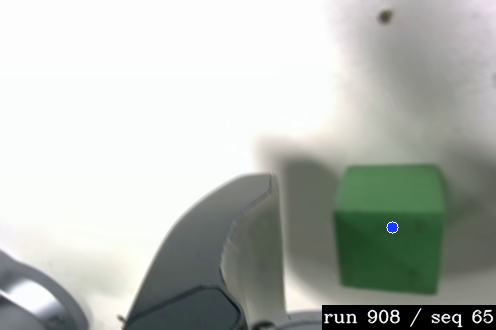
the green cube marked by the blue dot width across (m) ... 0.040
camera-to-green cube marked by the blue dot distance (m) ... 0.129
